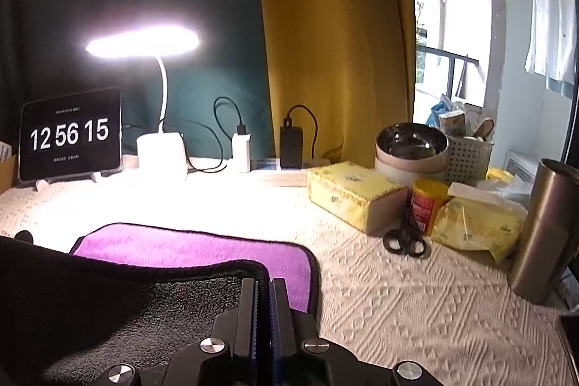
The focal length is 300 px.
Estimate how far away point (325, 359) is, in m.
0.071
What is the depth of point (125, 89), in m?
0.550
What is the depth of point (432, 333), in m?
0.225
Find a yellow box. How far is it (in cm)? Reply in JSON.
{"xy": [361, 196], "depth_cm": 36.3}
